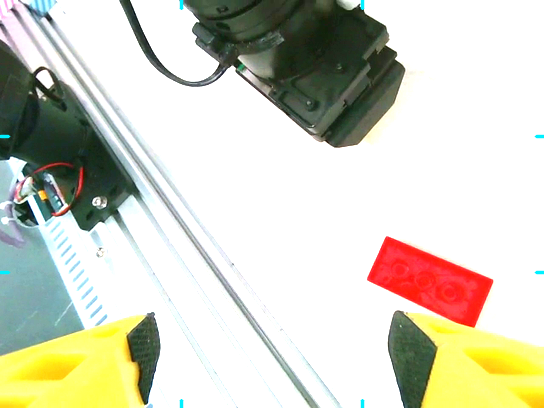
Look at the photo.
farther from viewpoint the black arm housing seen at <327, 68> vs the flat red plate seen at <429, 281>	The flat red plate.
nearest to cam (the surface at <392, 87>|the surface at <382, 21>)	The surface at <392, 87>.
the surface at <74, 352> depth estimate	69 mm.
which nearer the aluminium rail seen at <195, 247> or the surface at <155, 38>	The aluminium rail seen at <195, 247>.
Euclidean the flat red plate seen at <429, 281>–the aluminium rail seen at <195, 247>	184 mm.
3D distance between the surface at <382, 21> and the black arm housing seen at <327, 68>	155 mm.
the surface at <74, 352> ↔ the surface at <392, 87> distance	199 mm.
